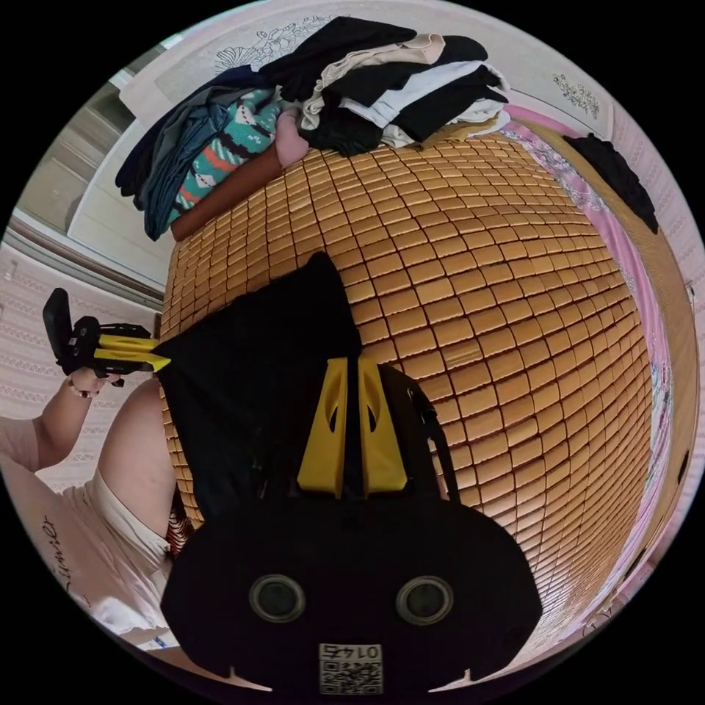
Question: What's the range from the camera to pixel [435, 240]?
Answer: 21.7 cm.

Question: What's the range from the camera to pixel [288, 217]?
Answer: 26.8 cm.

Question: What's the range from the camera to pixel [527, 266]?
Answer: 18.8 cm.

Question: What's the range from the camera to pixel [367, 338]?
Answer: 21.3 cm.

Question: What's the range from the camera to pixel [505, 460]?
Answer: 16.7 cm.

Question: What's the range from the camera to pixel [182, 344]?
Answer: 26.2 cm.

